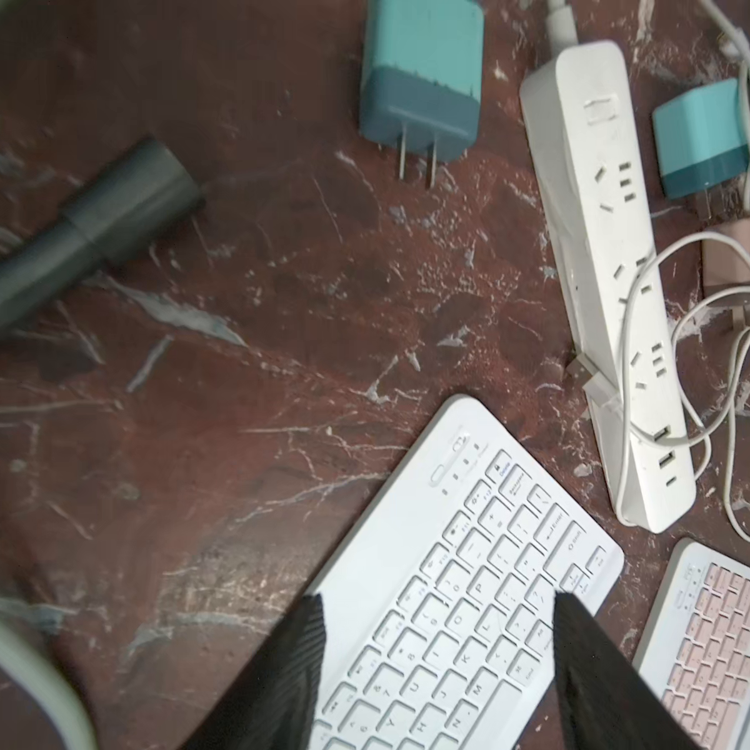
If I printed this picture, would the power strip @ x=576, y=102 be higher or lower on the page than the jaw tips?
Higher
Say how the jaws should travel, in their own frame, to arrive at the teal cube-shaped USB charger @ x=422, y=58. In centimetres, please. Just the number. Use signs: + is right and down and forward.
[-0.4, -11.4, 11.4]
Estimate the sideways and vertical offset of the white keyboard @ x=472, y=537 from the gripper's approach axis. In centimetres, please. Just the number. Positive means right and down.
[1.8, 6.8]
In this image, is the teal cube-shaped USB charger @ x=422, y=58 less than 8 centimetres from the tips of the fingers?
No
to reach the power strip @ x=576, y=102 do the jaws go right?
Yes
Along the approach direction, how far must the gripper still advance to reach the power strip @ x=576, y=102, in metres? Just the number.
0.143
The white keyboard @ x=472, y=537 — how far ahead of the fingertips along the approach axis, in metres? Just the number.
0.084
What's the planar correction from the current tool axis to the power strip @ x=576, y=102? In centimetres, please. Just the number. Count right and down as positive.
[6.0, -10.3]
